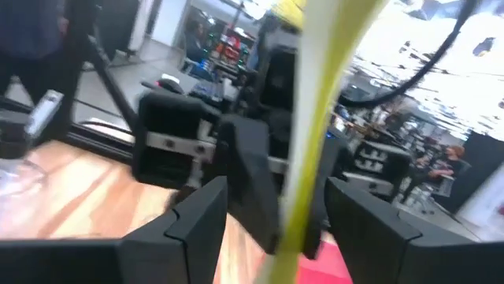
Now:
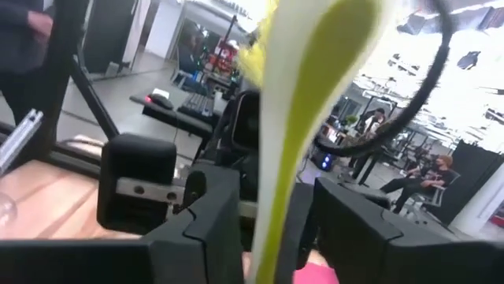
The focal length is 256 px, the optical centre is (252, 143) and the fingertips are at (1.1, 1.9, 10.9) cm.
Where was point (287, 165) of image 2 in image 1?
[324, 95]
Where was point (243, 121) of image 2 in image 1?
[269, 80]
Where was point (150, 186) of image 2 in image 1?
[180, 140]
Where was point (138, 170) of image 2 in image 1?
[169, 124]
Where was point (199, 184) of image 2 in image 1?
[229, 135]
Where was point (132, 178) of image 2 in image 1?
[162, 133]
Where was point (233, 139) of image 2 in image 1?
[260, 96]
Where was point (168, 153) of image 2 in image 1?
[197, 108]
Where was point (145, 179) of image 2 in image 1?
[174, 134]
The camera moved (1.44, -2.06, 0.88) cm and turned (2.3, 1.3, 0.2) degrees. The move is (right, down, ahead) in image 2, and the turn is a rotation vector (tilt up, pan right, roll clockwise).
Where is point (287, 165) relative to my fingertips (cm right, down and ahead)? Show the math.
Match in image 1: (324, 95)
Lens distortion: small
Without the rotation = (324, 95) rotated by (-2.3, -1.3, -0.2) degrees = (317, 106)
Shift in y = 106 − 165 = -59 px
Pixels from centre = 106 − 143 = -37 px
Depth = (focal length × move down − pixels from centre × move ahead) ÷ shift = (256 × (-2.06) − (-37) × 0.88) ÷ (-59) = (-527.36 − (-32.56)) ÷ (-59) = -494.8 ÷ (-59) = 8.4 cm
Right of the camera = (x − centre x) × depth ÷ focal length = (287 − 252) × 8.4 ÷ 256 = 1.1 cm
Down from the camera = (y − centre y) × depth ÷ focal length = (165 − 143) × 8.4 ÷ 256 = 0.7 cm
Offset = (right, down, depth) − fingertips = (1.1, 0.7, 8.4) − (1.1, 1.9, 10.9) = (0.0, -1.2, -2.5) cm
Between the fingers? no
